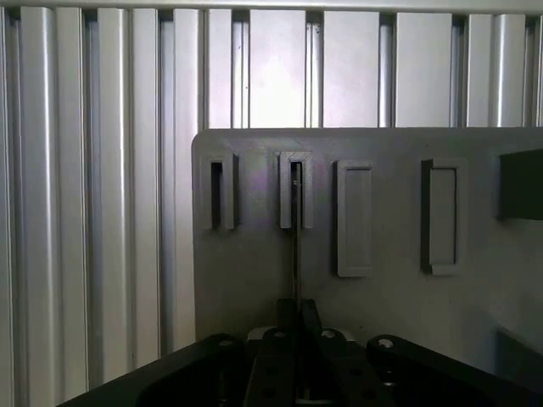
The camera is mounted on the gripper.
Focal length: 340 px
**What's the depth of the grey holder plate @ x=246, y=289 in this frame?
[1] 10.9 centimetres
[2] 27.6 centimetres
[3] 17.4 centimetres
[4] 43.8 centimetres**
3

**What's the depth of the surface at x=283, y=81 in this frame?
[1] 17.9 centimetres
[2] 27.2 centimetres
[3] 7.8 centimetres
[4] 11.8 centimetres**
1

**What's the depth of the surface at x=108, y=353 in this frame?
[1] 8.9 centimetres
[2] 4.4 centimetres
[3] 18.1 centimetres
[4] 2.1 centimetres**
3

**What's the depth of the surface at x=282, y=12 in this frame?
[1] 17.8 centimetres
[2] 26.2 centimetres**
1

**What's the depth of the surface at x=320, y=303 in this frame?
[1] 8.8 centimetres
[2] 17.4 centimetres
[3] 34.5 centimetres**
2

**What's the depth of the surface at x=114, y=304 in this frame?
[1] 10.5 centimetres
[2] 3.6 centimetres
[3] 18.0 centimetres
[4] 6.1 centimetres**
3

**what is distance between the grey holder plate @ x=246, y=289 and the surface at x=126, y=92
[1] 7.6 centimetres
[2] 12.3 centimetres
[3] 19.7 centimetres
[4] 31.7 centimetres**
2

**Looking at this photo, what's the depth of the surface at x=126, y=92?
[1] 35.9 centimetres
[2] 17.8 centimetres
[3] 8.8 centimetres
[4] 4.3 centimetres**
2

